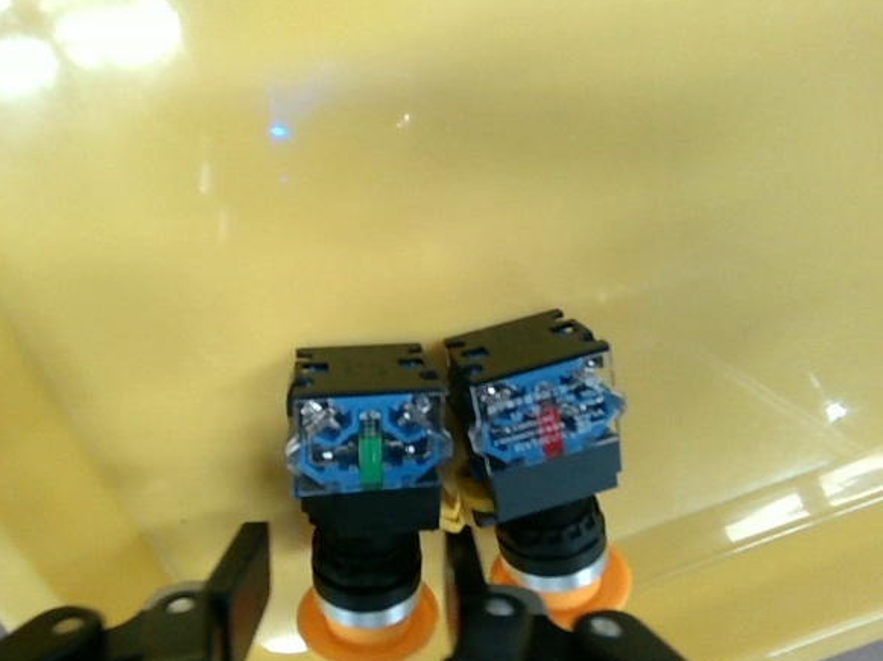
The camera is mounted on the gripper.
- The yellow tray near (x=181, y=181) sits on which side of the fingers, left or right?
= left
